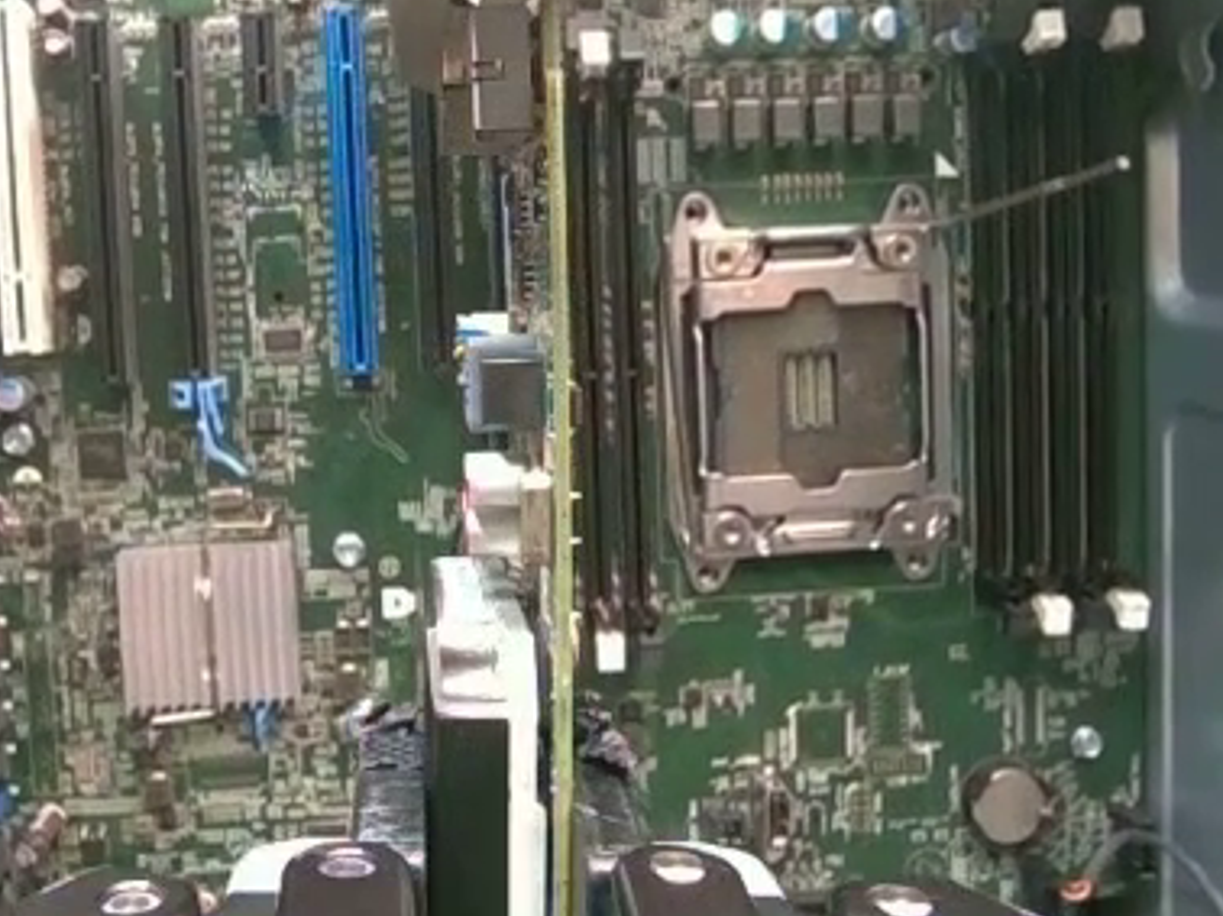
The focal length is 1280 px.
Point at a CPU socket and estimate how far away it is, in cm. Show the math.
Position in the image: (807, 393)
Edges: (802, 229), (817, 552)
Size in pixels = √((817 - 802)² + (552 - 229)²) = 323 px
Actual size ≈ 8.3 cm
Depth = focal length · actual size / size in pixels = 1280 · 8.3 / 323 = 32.9 cm
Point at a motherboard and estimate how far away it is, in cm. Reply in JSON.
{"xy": [218, 267], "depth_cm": 32.2}
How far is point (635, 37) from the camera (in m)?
0.32
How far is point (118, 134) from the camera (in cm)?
31.7
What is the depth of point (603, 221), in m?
0.32
